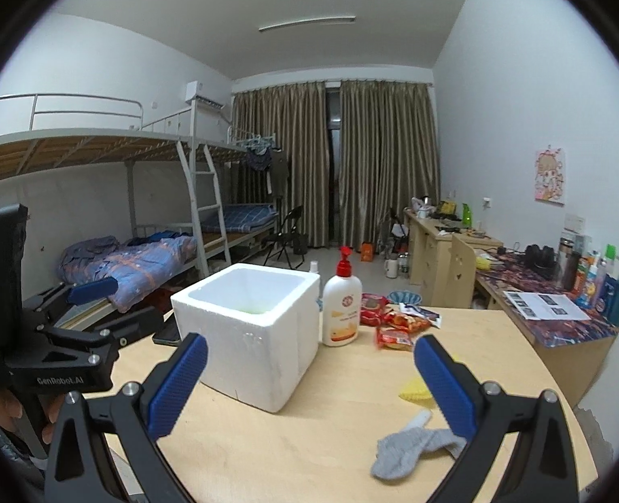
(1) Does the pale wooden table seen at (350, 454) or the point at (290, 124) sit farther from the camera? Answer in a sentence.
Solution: The point at (290, 124) sits farther back.
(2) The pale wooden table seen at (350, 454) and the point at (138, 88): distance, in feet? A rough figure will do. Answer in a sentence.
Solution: It comes to 11 feet.
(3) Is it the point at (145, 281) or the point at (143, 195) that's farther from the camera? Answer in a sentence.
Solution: The point at (143, 195) is further.
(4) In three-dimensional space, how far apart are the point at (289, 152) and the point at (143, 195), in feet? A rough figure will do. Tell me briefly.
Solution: Best guess: 7 feet.
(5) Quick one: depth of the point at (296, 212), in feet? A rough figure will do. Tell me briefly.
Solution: Estimated at 9 feet.
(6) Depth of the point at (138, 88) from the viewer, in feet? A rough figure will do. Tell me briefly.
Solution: About 6 feet.
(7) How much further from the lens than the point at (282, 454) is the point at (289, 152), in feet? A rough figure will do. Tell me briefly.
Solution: Around 11 feet, I think.
